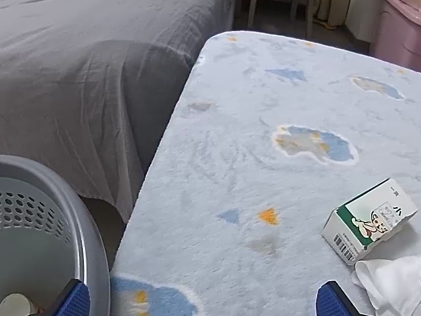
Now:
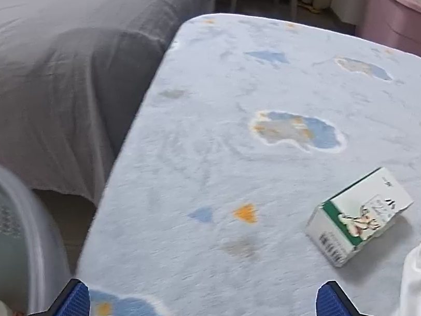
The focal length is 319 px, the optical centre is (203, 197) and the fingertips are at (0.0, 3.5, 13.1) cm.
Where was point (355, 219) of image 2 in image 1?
[365, 222]
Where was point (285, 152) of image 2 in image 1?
[304, 163]
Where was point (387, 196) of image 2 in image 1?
[395, 204]
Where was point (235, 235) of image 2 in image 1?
[259, 235]
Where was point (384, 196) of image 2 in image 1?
[392, 204]
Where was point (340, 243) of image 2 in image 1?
[352, 243]
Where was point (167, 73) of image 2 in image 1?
[195, 87]
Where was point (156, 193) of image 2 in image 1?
[188, 195]
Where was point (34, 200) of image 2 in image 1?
[74, 196]
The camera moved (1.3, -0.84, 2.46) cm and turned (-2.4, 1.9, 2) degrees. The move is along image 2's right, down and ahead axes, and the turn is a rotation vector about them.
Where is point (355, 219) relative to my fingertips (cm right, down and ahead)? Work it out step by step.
In image 1: (365, 222)
Lens distortion: large, but it has little effect on this depth
Without the rotation = (365, 222) rotated by (2.4, -1.9, -2) degrees = (352, 203)
Parallax in y = 203 - 219 = -16 px
Pixels from centre = 203 - 197 = 6 px
Depth = (focal length × move down - pixels from centre × move ahead) / parallax = (319 × (-0.84) - 6 × 2.46) / (-16) = (-267.96 - 14.76) / (-16) = -282.72 / (-16) = 17.7 cm
Right of the camera ≈ 9.1 cm
Down from the camera ≈ 1.3 cm
Offset = (right, down, depth) - fingertips = (9.1, 1.3, 17.7) - (0.0, 3.5, 13.1) = (9.1, -2.2, 4.6) cm
Between the fingers? no
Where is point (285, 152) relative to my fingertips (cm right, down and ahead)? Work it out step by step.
In image 1: (304, 163)
Lens distortion: small
Without the rotation = (304, 163) rotated by (2.4, -1.9, -2) degrees = (292, 147)
Parallax in x = 292 - 285 = 7 px, too small to triangulate
Estimated depth ≈ 25.9 cm
Right of the camera ≈ 6.9 cm
Down from the camera ≈ -3.7 cm
Offset = (right, down, depth) - fingertips = (6.9, -3.7, 25.9) - (0.0, 3.5, 13.1) = (6.9, -7.2, 12.8) cm
Between the fingers? no
